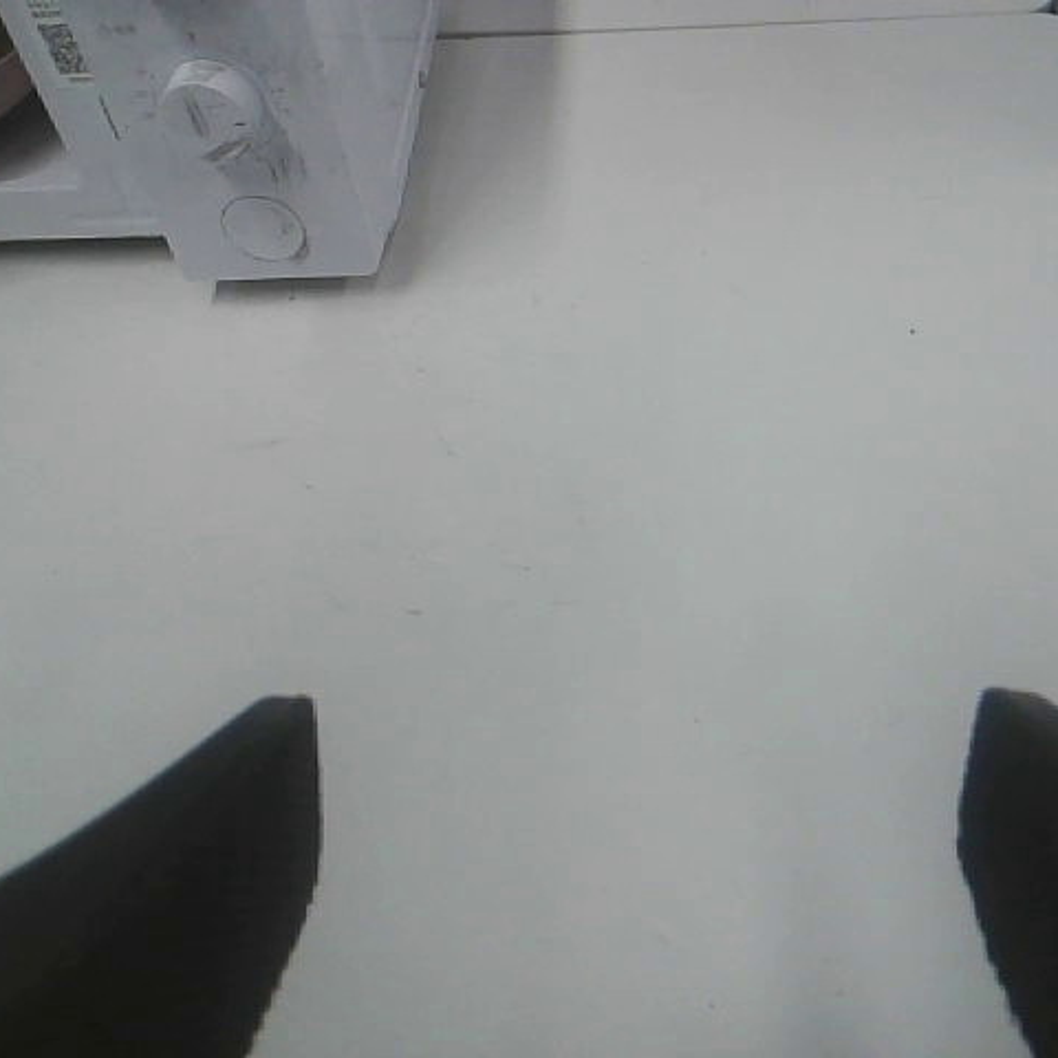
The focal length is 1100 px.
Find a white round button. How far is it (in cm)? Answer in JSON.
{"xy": [212, 115], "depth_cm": 43.4}
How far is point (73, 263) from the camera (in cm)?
55.8
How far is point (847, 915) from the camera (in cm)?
34.7
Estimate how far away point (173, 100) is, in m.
0.43
